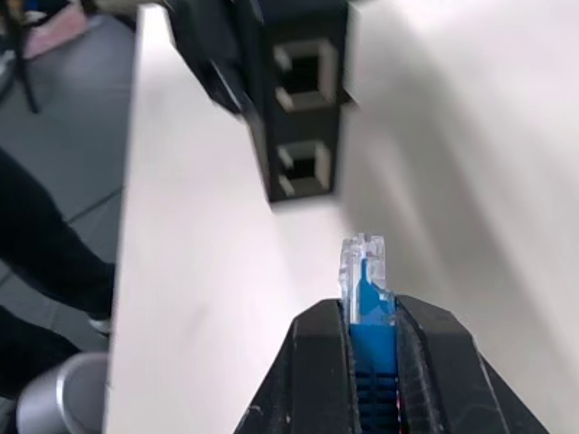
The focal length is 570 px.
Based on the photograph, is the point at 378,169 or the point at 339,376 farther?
the point at 378,169

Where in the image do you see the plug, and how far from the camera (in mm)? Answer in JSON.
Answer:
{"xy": [365, 279], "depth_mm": 93}

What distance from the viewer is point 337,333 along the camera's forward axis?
7.9cm

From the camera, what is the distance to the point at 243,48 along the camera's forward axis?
143 mm

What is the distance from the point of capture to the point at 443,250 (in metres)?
0.21

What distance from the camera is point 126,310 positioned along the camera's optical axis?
0.26 metres

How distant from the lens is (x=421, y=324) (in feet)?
0.26

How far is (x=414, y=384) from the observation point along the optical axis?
7.2 cm

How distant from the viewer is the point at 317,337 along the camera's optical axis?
7.8 cm

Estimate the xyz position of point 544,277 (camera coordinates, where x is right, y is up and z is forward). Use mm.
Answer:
(87, -20, 190)

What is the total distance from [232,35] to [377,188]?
0.357ft

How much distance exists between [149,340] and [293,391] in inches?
7.26

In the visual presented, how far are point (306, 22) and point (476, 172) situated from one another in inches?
5.25

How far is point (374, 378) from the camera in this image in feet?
0.27

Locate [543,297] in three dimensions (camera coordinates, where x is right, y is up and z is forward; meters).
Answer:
(0.085, -0.027, 0.186)

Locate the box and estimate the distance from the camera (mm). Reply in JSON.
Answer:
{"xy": [285, 33], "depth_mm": 118}

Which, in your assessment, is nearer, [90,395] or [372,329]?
[372,329]

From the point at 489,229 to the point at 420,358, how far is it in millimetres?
149
